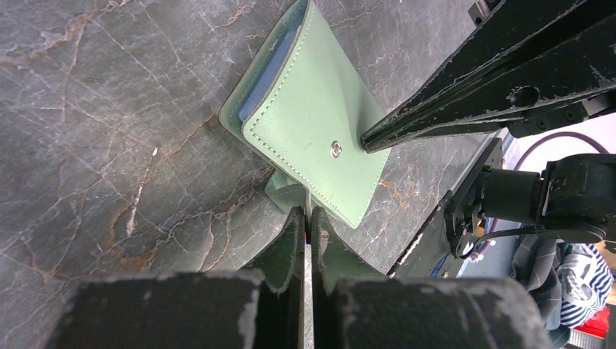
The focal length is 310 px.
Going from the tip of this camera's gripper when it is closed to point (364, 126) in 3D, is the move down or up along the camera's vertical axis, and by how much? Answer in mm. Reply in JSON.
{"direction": "up", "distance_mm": 47}

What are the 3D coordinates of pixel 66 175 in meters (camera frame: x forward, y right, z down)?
(0.097, -0.077, 0.000)

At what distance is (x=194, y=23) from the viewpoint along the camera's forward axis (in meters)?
0.12

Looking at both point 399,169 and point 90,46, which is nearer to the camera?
point 90,46

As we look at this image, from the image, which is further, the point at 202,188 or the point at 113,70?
the point at 202,188

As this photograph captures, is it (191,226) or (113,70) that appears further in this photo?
(191,226)

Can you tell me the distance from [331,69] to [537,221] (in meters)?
0.32

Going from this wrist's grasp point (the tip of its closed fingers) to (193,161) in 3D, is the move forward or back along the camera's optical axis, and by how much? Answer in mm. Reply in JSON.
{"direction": "back", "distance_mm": 22}

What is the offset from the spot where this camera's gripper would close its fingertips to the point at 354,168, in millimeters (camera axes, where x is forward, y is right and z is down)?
(26, 25, -23)

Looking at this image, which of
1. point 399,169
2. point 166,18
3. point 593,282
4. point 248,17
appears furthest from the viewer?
point 593,282

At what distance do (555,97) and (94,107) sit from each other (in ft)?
0.52

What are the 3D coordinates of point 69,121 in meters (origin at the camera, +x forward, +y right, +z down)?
(0.096, -0.076, -0.017)

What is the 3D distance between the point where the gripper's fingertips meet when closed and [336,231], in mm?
59

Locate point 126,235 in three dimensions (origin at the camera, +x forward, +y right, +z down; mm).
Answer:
(112, -67, 21)

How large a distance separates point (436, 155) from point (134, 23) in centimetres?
27.5

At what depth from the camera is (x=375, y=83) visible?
0.22m

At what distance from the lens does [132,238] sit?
113 mm

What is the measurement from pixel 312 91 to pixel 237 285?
12.1 cm

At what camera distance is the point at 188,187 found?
0.13 metres

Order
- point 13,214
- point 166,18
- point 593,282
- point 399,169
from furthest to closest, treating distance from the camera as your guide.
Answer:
point 593,282 → point 399,169 → point 166,18 → point 13,214

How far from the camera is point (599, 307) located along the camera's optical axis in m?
0.67

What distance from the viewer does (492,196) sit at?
1.221 feet

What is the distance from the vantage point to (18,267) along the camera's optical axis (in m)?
0.09

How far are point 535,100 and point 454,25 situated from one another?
23.1 cm

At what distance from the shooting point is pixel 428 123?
0.484 ft

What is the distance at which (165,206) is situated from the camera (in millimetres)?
121
